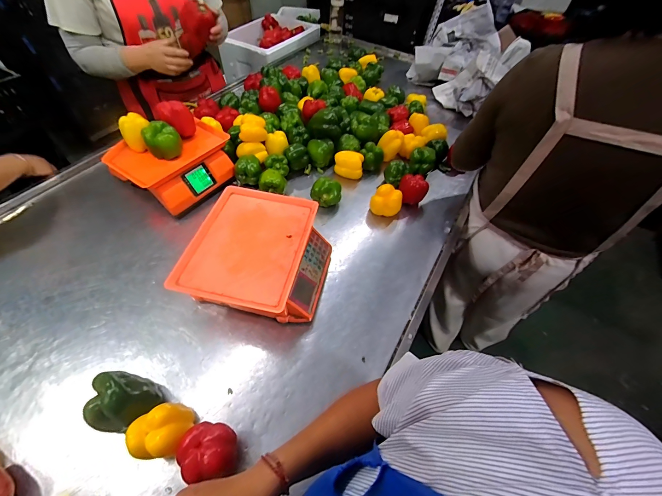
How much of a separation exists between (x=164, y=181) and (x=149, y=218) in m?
0.137

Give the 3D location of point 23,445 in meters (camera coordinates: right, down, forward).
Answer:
(-0.525, 0.337, 0.491)

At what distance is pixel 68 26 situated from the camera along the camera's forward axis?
0.835m

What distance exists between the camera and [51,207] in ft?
2.630

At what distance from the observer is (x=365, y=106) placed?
1111 mm

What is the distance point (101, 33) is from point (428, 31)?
1.367 m

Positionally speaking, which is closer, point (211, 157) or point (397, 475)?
point (397, 475)

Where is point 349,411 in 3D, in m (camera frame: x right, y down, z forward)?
(0.022, 0.201, 0.353)

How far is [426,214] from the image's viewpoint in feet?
2.835

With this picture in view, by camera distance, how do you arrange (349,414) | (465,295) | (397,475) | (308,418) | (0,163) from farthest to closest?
(465,295) → (0,163) → (308,418) → (349,414) → (397,475)

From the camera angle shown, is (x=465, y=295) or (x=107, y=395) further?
(x=465, y=295)

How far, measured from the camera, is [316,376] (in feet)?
1.916

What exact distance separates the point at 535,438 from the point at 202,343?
0.594 meters

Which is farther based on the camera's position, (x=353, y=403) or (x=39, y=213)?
(x=39, y=213)

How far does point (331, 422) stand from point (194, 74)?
3.997 ft

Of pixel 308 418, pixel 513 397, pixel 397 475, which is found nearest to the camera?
pixel 513 397

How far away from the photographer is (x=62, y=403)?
1.752 ft

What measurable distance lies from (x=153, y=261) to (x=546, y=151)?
917mm

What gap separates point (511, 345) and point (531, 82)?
4.456ft

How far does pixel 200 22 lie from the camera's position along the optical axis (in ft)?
2.769

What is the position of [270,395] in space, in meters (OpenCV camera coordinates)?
(-0.118, 0.286, 0.556)

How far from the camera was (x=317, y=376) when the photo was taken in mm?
584

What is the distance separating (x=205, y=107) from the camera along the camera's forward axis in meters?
1.002
